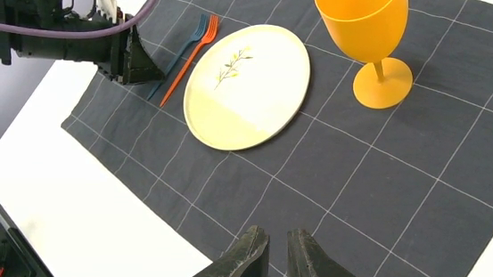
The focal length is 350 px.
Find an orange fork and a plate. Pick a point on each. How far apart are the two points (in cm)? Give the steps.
Orange fork: at (212, 25), depth ≈ 59.5 cm
Plate: at (246, 87), depth ≈ 52.6 cm
Difference in the image plane ≈ 14.4 cm
Depth difference = 59.5 − 52.6 = 6.9 cm
Total distance = √(difference in the image plane² + depth difference²) = √(14.4² + 6.9²) = 16.0 cm
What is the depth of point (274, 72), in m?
0.514
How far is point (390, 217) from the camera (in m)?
0.400
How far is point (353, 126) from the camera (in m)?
0.449
